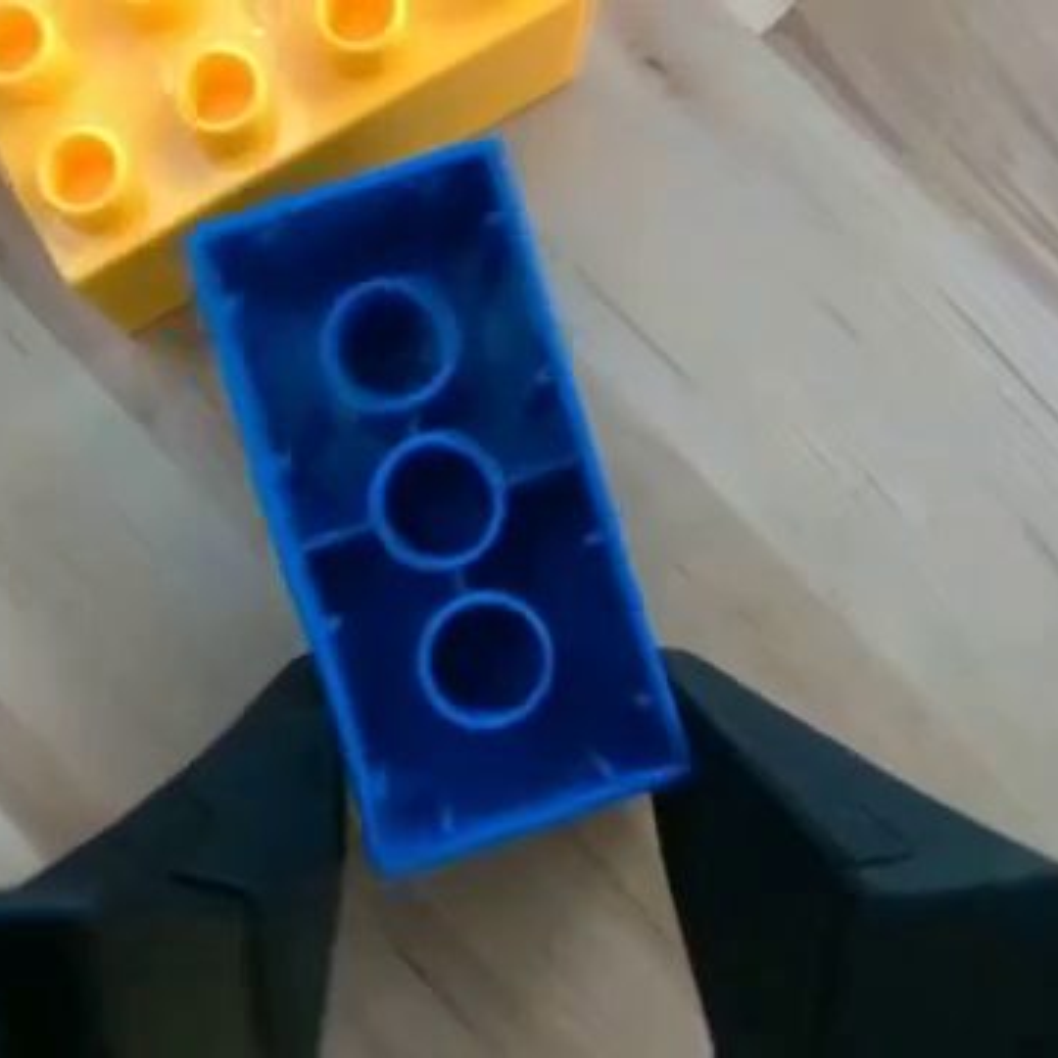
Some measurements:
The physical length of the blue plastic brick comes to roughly 2.2 inches.
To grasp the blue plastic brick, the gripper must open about 1.1 inches.
